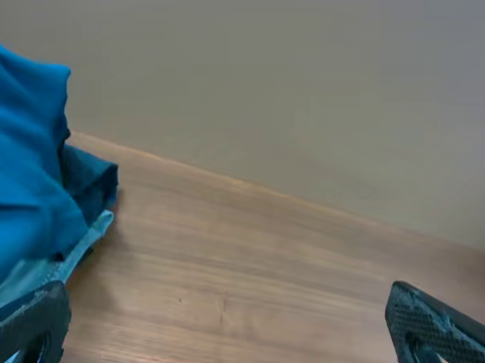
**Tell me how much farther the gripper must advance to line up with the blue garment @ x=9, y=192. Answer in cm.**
12.3 centimetres

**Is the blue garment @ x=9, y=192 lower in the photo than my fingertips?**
no

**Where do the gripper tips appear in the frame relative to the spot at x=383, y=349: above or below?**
above

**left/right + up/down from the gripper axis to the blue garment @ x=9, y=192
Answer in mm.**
149 millimetres to the left, 30 millimetres down

